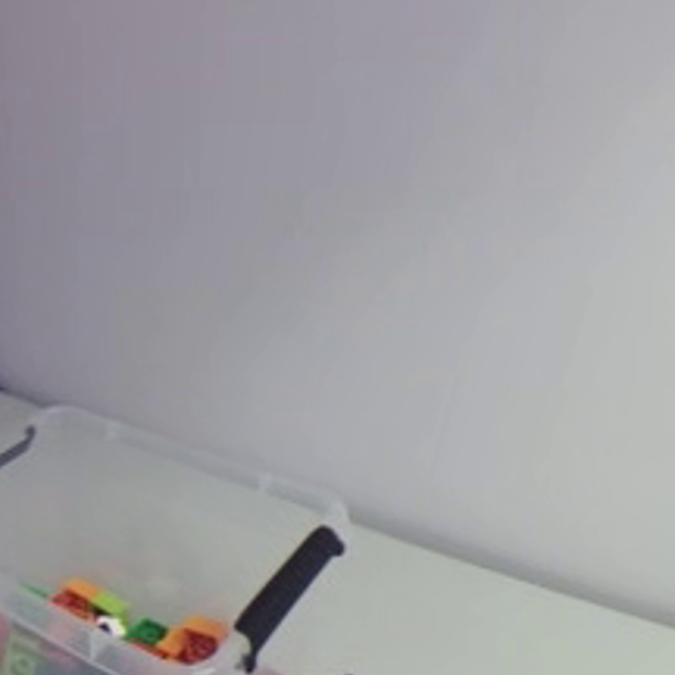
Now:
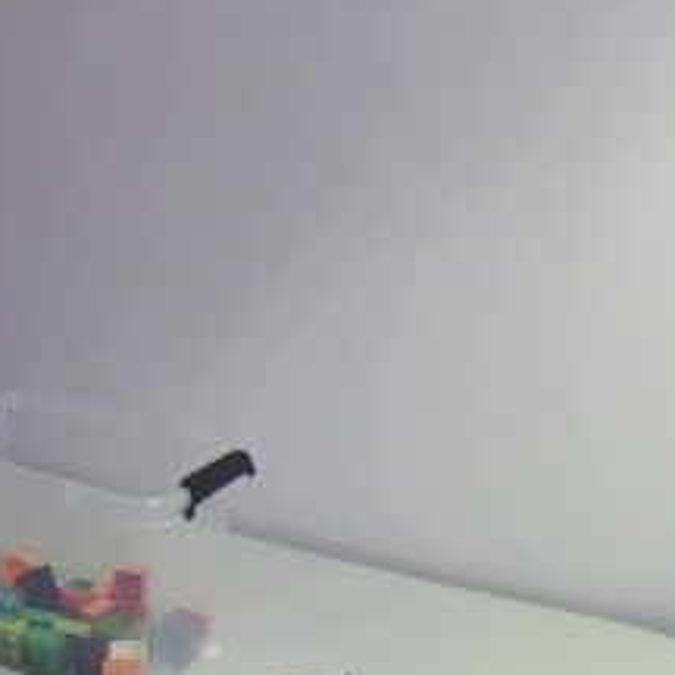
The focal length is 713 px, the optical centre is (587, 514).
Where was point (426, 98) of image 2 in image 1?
[583, 9]
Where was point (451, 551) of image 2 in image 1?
[590, 564]
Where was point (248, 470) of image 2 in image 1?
[336, 549]
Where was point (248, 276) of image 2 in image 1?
[352, 227]
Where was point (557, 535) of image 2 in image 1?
out of view
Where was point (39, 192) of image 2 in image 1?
[100, 119]
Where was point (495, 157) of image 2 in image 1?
out of view
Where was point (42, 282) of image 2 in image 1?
[110, 223]
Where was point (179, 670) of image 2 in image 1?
out of view
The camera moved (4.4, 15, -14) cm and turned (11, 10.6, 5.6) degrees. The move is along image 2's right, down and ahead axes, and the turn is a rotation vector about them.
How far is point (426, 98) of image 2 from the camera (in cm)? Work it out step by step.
Same point in image 1: (583, 9)
Lens distortion: too large to triangulate
Depth ≈ 67.8 cm
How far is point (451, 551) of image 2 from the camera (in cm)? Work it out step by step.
Same point in image 1: (590, 564)
Lens distortion: small
Without the rotation = (590, 564) rotated by (-11, -10.6, -5.6) degrees = (466, 713)
Parallax in y = 713 − 551 = 162 px
Pixels from centre = 713 − 514 = 199 px
Depth = (focal length × move down − pixels from centre × move ahead) / parallax = (713 × 15 − 199 × (-14)) / 162 = (10695 − (-2786)) / 162 = 13481 / 162 = 83.2 cm
